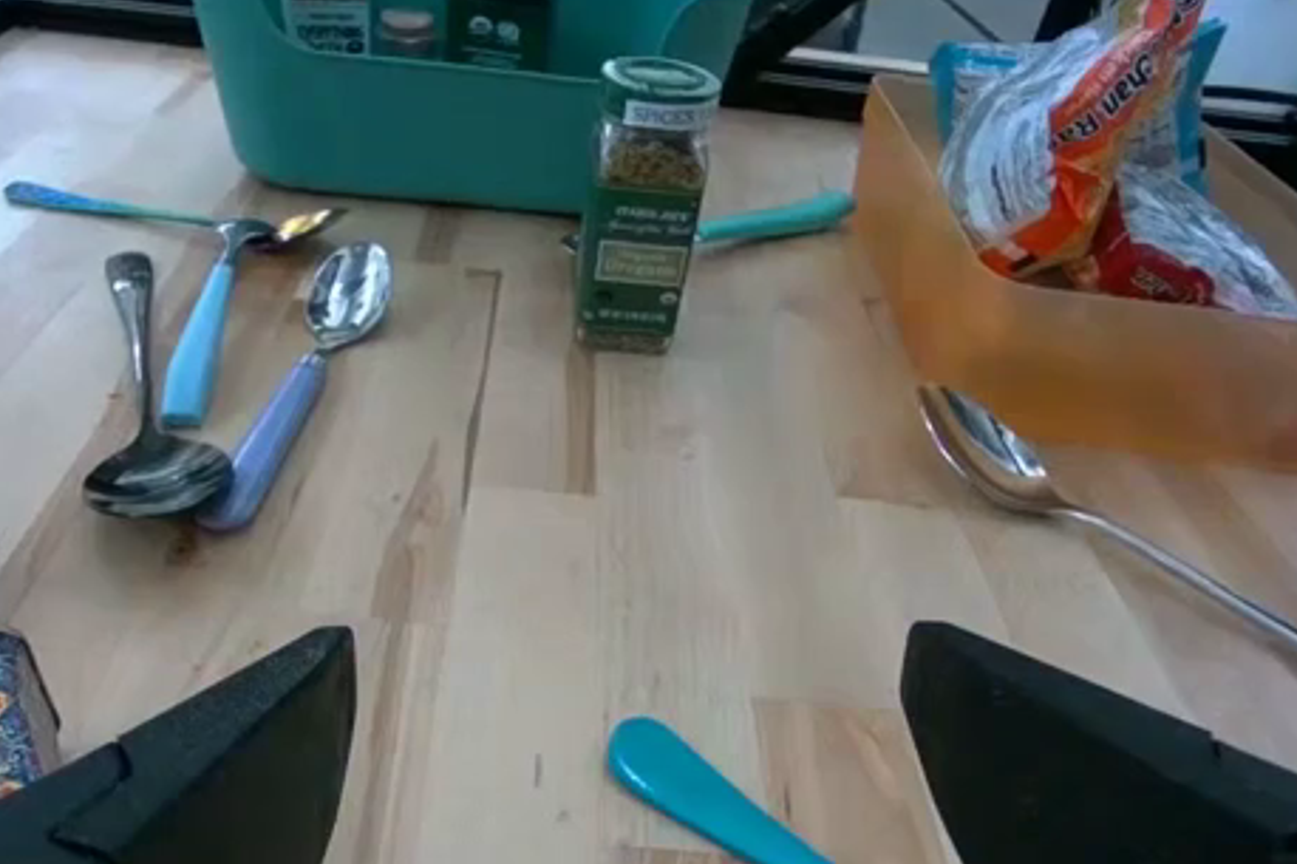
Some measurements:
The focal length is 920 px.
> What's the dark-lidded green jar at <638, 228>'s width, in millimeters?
I'd estimate 41mm.
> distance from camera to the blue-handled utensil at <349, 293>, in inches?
Depth: 14.9in.
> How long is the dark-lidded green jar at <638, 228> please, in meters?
I'd guess 0.111m.
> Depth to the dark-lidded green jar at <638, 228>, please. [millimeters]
354mm, roughly.
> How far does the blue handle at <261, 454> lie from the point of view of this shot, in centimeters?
Looks like 30.5cm.
